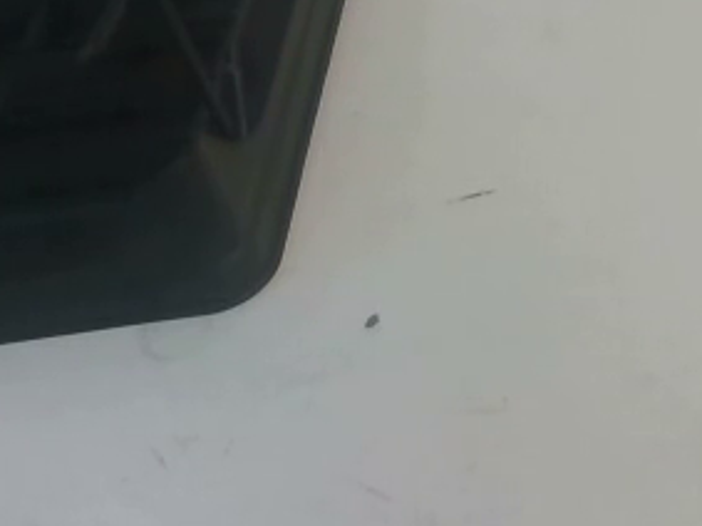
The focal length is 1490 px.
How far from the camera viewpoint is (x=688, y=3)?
0.400 metres

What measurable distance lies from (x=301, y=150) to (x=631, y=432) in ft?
0.456

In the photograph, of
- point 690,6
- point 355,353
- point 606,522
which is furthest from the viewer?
point 690,6

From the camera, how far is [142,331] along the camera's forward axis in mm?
364

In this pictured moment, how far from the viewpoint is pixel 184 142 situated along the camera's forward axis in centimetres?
34.6

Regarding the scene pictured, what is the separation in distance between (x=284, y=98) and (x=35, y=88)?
0.063m

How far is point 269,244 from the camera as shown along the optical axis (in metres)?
0.364

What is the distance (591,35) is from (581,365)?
12.3 cm

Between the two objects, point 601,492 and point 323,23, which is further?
point 323,23

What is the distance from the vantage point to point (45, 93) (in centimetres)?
38.9

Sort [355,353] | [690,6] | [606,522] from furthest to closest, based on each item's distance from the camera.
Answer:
[690,6]
[355,353]
[606,522]

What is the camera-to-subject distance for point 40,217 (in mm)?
351

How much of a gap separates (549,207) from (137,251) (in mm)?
97

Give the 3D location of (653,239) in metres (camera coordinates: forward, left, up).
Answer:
(0.334, -0.068, 0.005)

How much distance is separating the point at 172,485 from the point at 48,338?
0.070 metres

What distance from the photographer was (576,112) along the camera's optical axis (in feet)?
1.240

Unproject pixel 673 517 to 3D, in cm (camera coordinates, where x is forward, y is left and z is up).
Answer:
(27.4, -6.0, -4.7)

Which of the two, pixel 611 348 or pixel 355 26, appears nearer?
pixel 611 348

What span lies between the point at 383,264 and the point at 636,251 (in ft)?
0.200

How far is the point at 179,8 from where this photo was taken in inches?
15.87

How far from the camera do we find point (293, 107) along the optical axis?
0.399 metres

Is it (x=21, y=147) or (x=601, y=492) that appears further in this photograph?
(x=21, y=147)

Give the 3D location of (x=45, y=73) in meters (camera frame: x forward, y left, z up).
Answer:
(0.393, 0.078, 0.049)
